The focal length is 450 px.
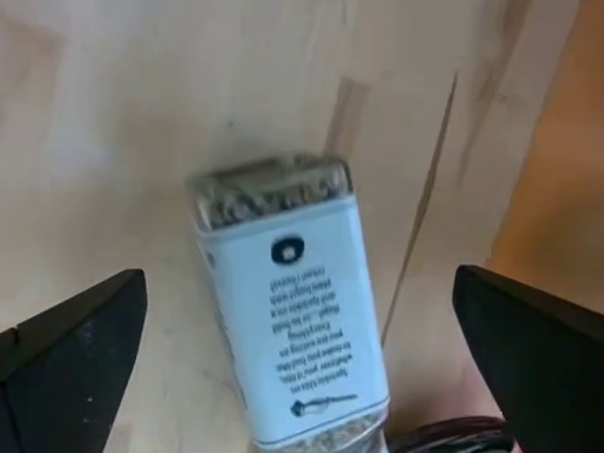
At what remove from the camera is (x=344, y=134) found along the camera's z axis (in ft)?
0.527

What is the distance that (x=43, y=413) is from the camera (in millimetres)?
64

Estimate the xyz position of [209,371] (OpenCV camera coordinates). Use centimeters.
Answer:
(-3.4, 5.2, 16.2)

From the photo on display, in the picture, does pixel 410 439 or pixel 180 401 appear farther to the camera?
pixel 410 439

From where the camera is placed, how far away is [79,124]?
13.2cm

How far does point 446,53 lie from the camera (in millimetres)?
168

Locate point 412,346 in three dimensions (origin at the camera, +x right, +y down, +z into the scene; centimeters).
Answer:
(4.4, 4.9, 18.8)

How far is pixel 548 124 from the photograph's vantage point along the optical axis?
0.595 feet

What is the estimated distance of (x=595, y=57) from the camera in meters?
0.169

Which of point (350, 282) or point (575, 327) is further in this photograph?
point (350, 282)

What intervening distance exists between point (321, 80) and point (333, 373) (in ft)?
0.311

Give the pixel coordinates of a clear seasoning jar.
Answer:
(292, 332)

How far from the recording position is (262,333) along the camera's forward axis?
120 millimetres

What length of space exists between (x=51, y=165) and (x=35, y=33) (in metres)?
0.039

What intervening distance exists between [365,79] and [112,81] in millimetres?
85

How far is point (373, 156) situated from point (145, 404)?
4.75 inches

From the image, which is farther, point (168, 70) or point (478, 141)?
point (478, 141)

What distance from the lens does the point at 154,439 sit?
0.160 meters
